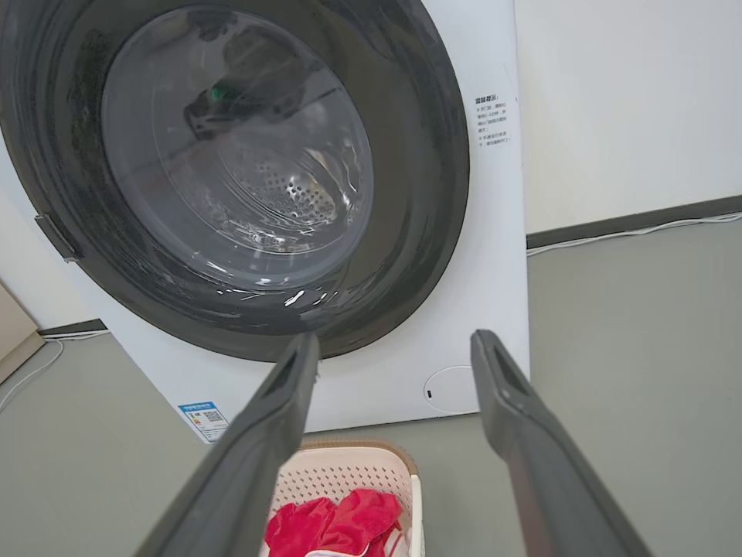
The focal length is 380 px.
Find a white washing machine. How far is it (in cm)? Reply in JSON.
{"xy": [263, 144], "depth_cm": 42.7}
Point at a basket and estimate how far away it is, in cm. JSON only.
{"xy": [335, 466], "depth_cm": 50.0}
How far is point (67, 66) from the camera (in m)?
0.34
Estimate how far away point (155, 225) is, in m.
0.46
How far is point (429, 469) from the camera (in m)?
0.57
